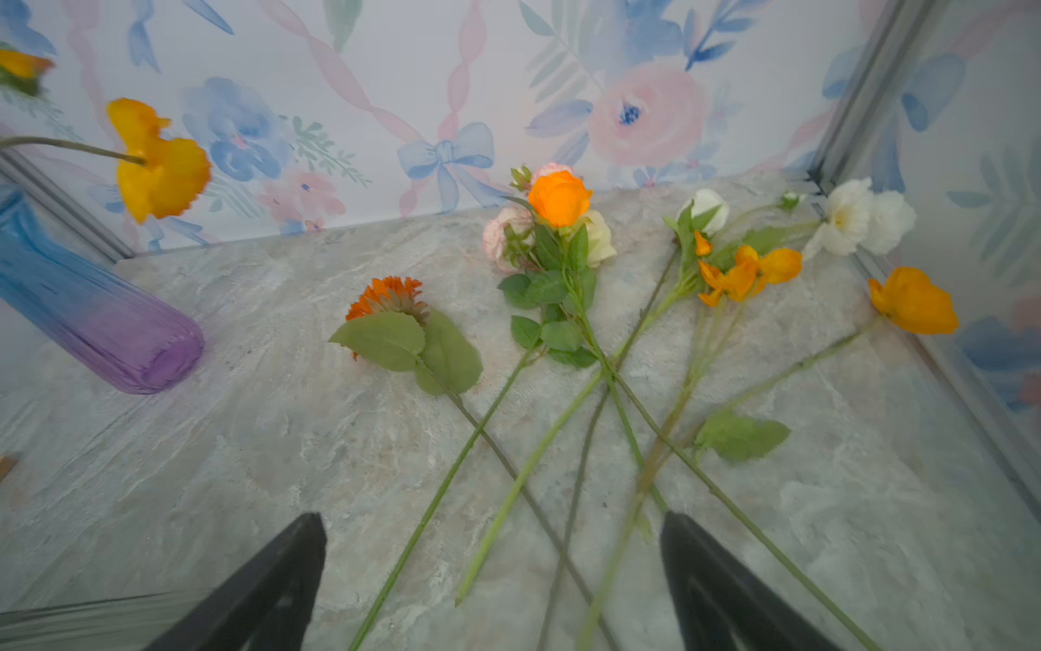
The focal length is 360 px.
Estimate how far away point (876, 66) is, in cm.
38.5
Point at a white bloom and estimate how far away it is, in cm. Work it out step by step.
Position in the image: (840, 234)
Endpoints: (831, 251), (865, 179)
Apparent size = √((865 − 831)² + (251 − 179)²) = 80 px
Real size ≈ 8.2 cm
Distance = focal length × real size ÷ apparent size = 360 × 8.2 ÷ 80 = 36.9 cm
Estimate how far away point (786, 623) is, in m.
0.060
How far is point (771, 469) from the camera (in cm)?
29.2
